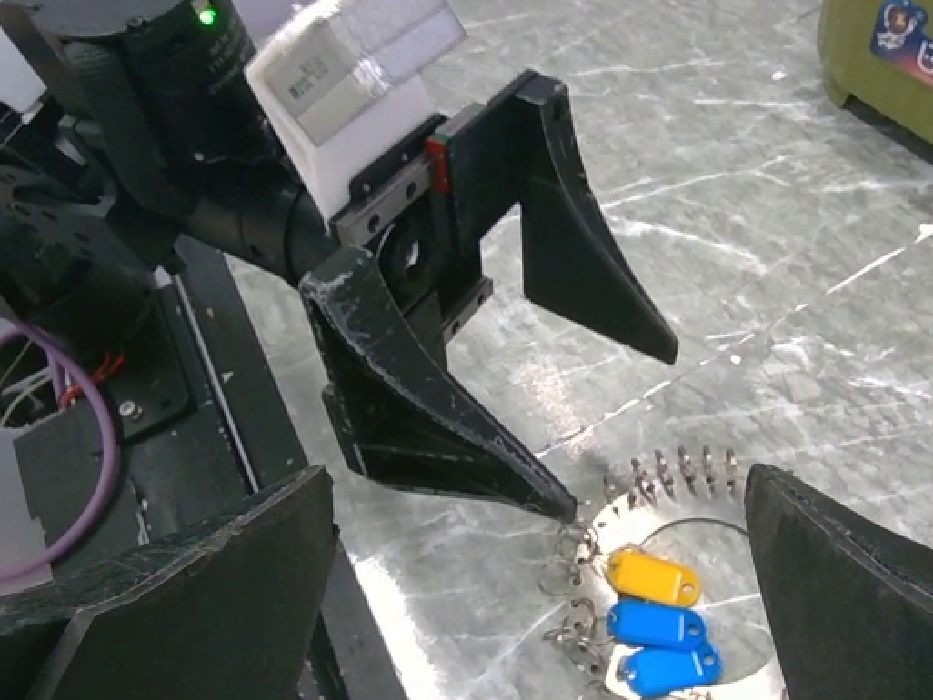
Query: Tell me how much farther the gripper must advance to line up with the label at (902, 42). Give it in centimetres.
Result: 36.0cm from the fingertips.
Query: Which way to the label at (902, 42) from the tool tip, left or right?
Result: From what I can see, right.
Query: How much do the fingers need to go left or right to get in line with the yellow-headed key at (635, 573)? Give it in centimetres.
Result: Should be 4.2cm right.
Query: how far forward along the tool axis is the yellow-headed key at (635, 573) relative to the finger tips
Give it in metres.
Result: About 0.085m.
